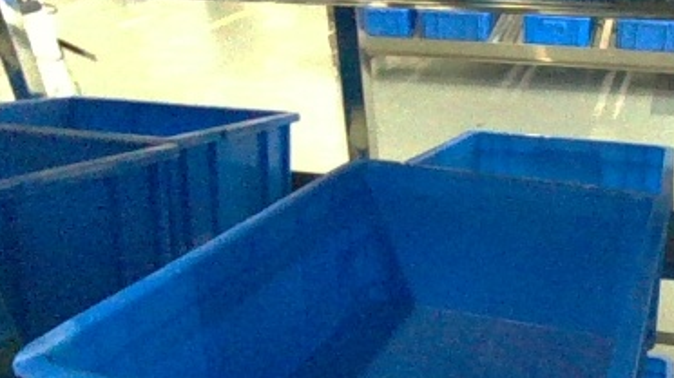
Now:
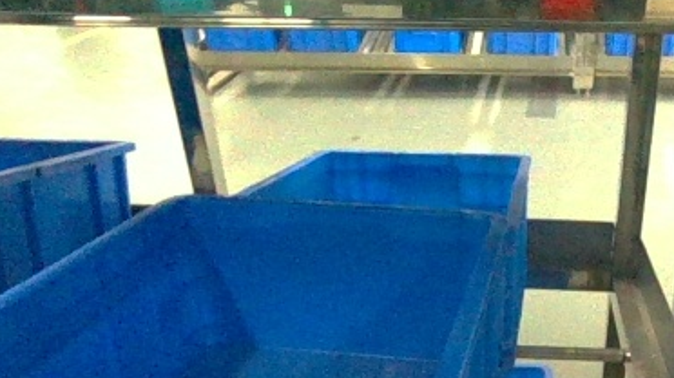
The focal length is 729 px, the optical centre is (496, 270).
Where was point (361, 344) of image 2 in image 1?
[511, 311]
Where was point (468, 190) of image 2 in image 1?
[610, 178]
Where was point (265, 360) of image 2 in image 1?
[422, 318]
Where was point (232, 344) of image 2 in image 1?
[392, 301]
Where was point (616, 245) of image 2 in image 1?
out of view
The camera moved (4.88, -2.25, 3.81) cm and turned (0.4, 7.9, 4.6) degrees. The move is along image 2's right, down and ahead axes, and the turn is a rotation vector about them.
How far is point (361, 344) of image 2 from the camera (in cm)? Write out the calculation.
Match in image 1: (511, 311)
Lens distortion: small
Corrected for the turn = (511, 311) rotated by (-0.4, -7.9, -4.6) degrees = (414, 319)
Parallax in x = 414 - 361 = 53 px
Pixels from centre = 414 - 496 = -82 px
Depth = (focal length * move right - pixels from centre * move ahead) / parallax = (729 * 4.88 - (-82) * 3.81) / 53 = (3557.52 - (-312.42)) / 53 = 3869.94 / 53 = 73.0 cm
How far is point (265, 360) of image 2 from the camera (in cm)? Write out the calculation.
Match in image 1: (422, 318)
Lens distortion: small
Corrected for the turn = (422, 318) rotated by (-0.4, -7.9, -4.6) degrees = (323, 334)
Parallax in x = 323 - 265 = 58 px
Pixels from centre = 323 - 496 = -173 px
Depth = (focal length * move right - pixels from centre * move ahead) / parallax = (729 * 4.88 - (-173) * 3.81) / 58 = (3557.52 - (-659.13)) / 58 = 4216.65 / 58 = 72.7 cm
